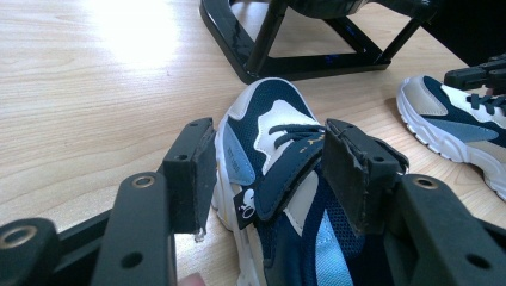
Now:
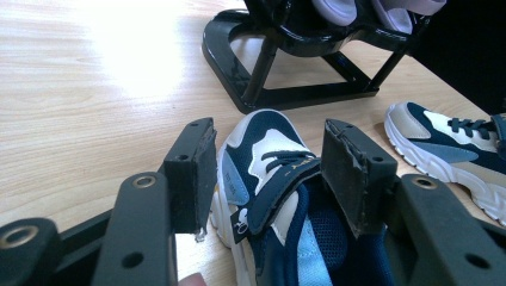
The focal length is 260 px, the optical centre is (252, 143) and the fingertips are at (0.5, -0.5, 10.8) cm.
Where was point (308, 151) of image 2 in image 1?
[320, 125]
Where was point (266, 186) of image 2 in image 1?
[276, 164]
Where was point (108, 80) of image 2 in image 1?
[92, 42]
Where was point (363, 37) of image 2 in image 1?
[382, 0]
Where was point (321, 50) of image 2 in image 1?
[337, 11]
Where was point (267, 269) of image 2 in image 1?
[279, 262]
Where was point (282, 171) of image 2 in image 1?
[295, 146]
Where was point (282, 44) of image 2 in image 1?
[292, 3]
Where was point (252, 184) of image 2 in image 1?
[259, 161]
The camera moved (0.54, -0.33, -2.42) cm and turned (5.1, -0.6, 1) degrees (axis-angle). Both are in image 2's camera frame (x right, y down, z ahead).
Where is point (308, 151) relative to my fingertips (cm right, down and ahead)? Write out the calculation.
Match in image 1: (320, 125)
Lens distortion: small
Corrected for the turn = (320, 125) rotated by (-5.1, 0.6, -1) degrees = (323, 147)
Shift in x = 323 - 308 = 15 px
Pixels from centre = 323 - 252 = 71 px
Depth = (focal length · move right - pixels from centre · move ahead) / shift = (260 · 0.54 - 71 · (-2.42)) / 15 = (140.4 - (-171.82)) / 15 = 312.22 / 15 = 20.8 cm
Right of the camera = (x - centre x) · depth / focal length = (308 - 252) · 20.8 / 260 = 4.5 cm
Down from the camera = (y - centre y) · depth / focal length = (151 - 143) · 20.8 / 260 = 0.6 cm
From the fingertips = (right, down, depth) - fingertips = (4.5, 0.6, 20.8) - (0.5, -0.5, 10.8) = (4.0, 1.1, 10.0) cm
Between the fingers? no
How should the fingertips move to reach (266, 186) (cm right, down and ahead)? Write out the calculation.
Match in image 1: (276, 164)
Lens distortion: small
Corrected for the turn = (276, 164) rotated by (-5.1, 0.6, -1) degrees = (280, 187)
Shift in x = 280 - 266 = 14 px
Pixels from centre = 280 - 252 = 28 px
Depth = (focal length · move right - pixels from centre · move ahead) / shift = (260 · 0.54 - 28 · (-2.42)) / 14 = (140.4 - (-67.76)) / 14 = 208.16 / 14 = 14.9 cm
Right of the camera = (x - centre x) · depth / focal length = (266 - 252) · 14.9 / 260 = 0.8 cm
Down from the camera = (y - centre y) · depth / focal length = (186 - 143) · 14.9 / 260 = 2.5 cm
From the fingertips = (right, down, depth) - fingertips = (0.8, 2.5, 14.9) - (0.5, -0.5, 10.8) = (0.3, 3.0, 4.1) cm
Between the fingers? no
